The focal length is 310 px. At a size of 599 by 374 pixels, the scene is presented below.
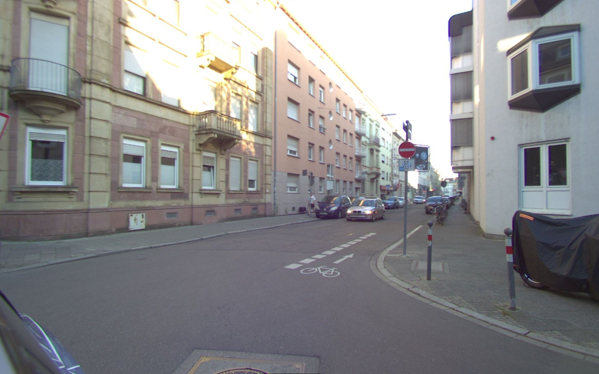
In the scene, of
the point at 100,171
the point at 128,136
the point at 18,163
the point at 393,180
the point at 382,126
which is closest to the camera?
the point at 18,163

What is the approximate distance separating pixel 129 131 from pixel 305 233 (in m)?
7.85

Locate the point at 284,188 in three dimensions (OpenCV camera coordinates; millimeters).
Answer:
(-758, 150, 22038)

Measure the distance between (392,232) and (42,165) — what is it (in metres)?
13.4

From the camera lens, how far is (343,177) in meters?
33.3

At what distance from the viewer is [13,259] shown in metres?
7.25

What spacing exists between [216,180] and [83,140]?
6.46m

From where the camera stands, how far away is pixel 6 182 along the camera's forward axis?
30.8 feet

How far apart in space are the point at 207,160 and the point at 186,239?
5415 mm

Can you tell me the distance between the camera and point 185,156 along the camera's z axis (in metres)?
14.3

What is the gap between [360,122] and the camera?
39.4 meters

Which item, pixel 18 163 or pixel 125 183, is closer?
pixel 18 163

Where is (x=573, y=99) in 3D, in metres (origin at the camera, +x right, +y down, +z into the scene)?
(7.76, -2.32, 8.65)

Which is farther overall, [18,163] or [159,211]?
[159,211]

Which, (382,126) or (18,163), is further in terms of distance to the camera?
(382,126)

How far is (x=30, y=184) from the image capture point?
9657mm

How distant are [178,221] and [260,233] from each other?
3.78m

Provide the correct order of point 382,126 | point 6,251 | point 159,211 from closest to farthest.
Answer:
point 6,251 → point 159,211 → point 382,126

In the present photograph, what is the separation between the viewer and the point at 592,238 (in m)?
4.35

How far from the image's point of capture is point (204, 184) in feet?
50.8

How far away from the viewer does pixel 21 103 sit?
9485mm

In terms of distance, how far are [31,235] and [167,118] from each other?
20.9 ft

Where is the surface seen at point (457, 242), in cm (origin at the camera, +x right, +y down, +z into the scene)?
(516, 176, 989)
